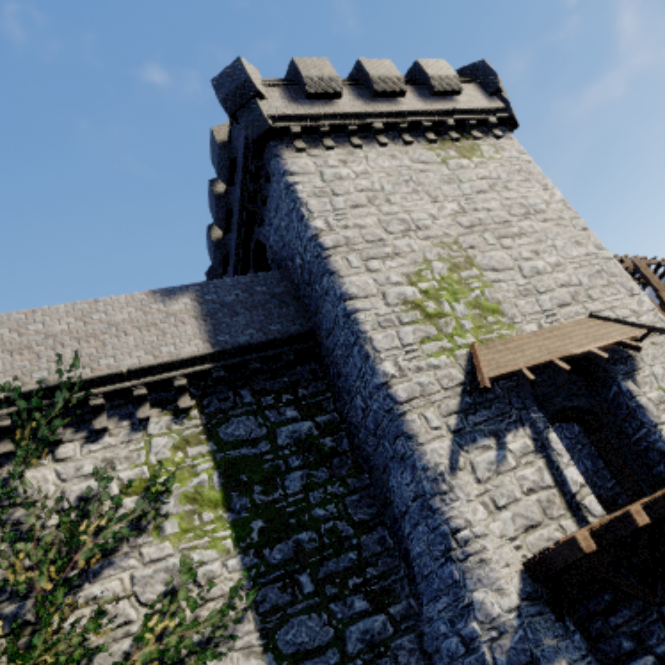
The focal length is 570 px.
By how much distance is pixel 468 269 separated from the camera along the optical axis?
53.5ft

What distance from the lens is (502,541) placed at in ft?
38.9

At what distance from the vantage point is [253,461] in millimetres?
15147

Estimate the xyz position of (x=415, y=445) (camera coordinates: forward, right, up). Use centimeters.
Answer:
(1290, 190, -246)

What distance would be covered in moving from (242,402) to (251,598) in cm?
483

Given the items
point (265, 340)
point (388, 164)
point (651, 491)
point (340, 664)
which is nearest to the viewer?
point (340, 664)

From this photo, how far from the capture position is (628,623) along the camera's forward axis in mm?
11887

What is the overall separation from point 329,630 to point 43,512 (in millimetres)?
6789

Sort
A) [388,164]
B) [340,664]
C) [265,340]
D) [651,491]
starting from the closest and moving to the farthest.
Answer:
1. [340,664]
2. [651,491]
3. [265,340]
4. [388,164]

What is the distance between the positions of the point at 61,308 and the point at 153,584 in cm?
757

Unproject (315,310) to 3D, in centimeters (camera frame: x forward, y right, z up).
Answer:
(1677, -43, 72)

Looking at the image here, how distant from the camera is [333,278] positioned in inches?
603

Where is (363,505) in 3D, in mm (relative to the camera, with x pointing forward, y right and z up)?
(14967, 863, -4339)

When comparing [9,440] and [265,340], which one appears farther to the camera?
[265,340]

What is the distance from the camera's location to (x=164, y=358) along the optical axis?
15.8 metres

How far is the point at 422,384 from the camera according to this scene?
1374 centimetres

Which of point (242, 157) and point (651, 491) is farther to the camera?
point (242, 157)

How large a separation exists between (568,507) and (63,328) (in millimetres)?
13333

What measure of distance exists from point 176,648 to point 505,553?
6849 millimetres

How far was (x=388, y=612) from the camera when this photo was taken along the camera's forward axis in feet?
44.9

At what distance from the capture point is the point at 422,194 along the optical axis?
1788 centimetres

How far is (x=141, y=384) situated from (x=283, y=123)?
9.09 metres
